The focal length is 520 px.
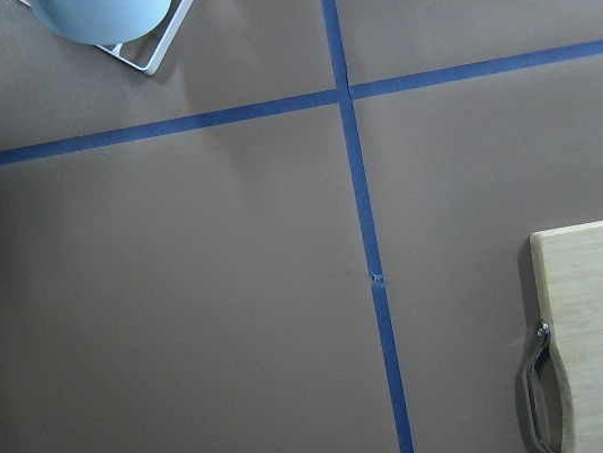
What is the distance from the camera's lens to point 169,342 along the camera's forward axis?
383 millimetres

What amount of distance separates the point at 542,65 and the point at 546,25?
0.03 metres

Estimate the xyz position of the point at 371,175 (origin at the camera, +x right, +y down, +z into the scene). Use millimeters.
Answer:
(50, -37, 376)

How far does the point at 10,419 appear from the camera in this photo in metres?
0.39

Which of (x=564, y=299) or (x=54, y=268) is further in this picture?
(x=54, y=268)

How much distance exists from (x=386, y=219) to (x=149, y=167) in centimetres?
17.5

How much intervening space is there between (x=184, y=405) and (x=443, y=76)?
11.91 inches

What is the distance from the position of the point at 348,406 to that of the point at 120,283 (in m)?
0.19

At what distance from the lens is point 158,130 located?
0.38 metres

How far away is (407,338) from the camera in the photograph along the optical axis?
376 mm

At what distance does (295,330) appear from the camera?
0.38m

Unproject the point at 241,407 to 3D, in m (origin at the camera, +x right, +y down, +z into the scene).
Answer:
(-0.044, 0.132, 0.382)

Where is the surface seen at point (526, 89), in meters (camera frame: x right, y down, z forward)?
(0.160, -0.097, 0.371)

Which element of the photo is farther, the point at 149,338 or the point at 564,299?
the point at 149,338

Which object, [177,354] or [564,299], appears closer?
[564,299]

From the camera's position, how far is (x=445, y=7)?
0.37 metres

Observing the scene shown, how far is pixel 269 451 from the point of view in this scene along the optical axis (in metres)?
0.38

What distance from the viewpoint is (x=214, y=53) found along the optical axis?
37.9cm

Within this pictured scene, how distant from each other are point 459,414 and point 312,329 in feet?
0.40

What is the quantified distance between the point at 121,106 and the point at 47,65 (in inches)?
2.39

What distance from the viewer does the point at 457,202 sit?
0.37 meters
